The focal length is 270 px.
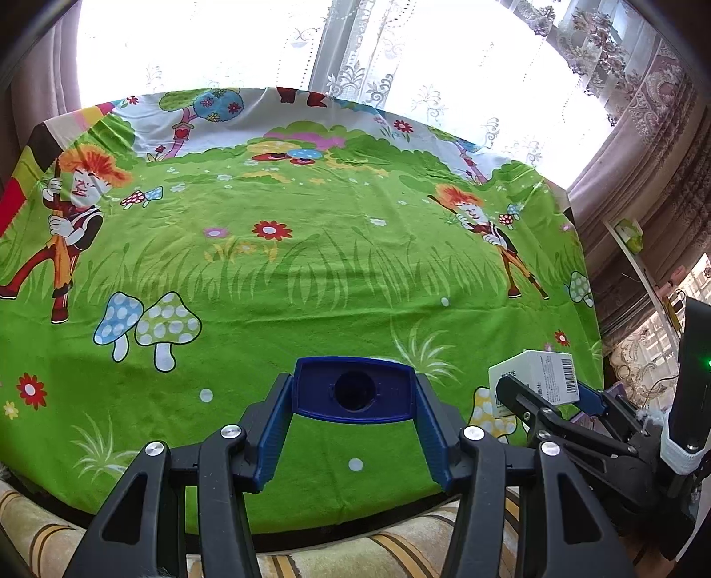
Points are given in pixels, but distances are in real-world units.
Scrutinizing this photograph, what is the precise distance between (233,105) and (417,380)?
1.785 feet

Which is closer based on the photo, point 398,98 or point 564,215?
point 564,215

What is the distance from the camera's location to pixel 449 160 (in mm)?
503

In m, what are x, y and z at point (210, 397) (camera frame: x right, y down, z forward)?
(-0.095, 0.061, 0.162)

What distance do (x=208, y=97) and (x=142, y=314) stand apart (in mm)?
441

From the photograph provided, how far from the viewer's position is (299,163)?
0.361 m

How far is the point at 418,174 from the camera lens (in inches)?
17.42

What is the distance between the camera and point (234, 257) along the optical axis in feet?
0.767

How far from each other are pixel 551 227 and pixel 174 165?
0.628 metres

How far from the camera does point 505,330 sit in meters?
0.274

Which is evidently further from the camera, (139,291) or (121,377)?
(139,291)

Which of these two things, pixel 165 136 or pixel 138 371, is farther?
pixel 165 136

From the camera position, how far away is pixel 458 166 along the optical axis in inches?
19.80

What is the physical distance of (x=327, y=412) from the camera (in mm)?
101

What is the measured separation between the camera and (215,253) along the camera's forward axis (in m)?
0.229

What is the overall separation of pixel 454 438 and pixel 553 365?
5.29 inches

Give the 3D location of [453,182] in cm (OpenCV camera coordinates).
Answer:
(20.1, -24.5, 46.9)
